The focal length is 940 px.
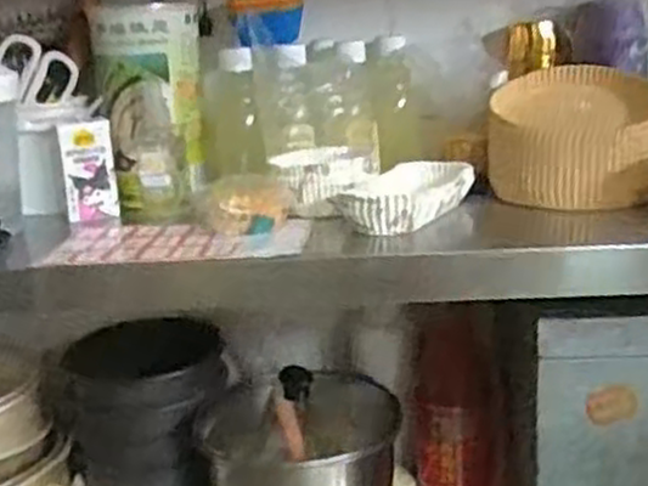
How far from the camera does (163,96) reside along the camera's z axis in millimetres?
837

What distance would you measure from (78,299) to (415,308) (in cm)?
37.6

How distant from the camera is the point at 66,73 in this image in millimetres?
843

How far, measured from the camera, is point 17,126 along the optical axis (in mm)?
816

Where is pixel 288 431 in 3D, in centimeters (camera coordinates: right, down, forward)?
(-3.4, 18.3, 90.6)

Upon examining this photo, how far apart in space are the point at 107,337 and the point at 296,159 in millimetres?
284

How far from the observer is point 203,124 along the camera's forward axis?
88.2cm

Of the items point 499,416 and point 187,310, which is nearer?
point 499,416

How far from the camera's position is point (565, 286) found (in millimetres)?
736

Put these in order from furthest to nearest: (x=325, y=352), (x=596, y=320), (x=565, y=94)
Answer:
(x=325, y=352)
(x=565, y=94)
(x=596, y=320)

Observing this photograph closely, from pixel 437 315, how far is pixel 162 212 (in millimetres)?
276

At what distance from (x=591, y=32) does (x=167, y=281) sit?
51.0 centimetres

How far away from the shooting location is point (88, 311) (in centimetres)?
102.9

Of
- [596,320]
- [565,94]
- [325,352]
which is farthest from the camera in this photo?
[325,352]

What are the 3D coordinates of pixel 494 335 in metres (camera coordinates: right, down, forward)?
(0.159, 0.087, 0.877)

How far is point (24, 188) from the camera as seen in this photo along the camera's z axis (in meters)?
0.822

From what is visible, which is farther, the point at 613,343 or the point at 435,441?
the point at 435,441

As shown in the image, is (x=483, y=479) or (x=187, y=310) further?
(x=187, y=310)

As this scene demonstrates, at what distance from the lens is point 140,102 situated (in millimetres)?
836

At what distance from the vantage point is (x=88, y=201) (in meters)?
0.834

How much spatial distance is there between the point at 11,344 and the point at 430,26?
55.7 cm

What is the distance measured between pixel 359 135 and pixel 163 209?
7.50 inches

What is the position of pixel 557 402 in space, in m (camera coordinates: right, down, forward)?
(0.187, 0.128, 0.752)
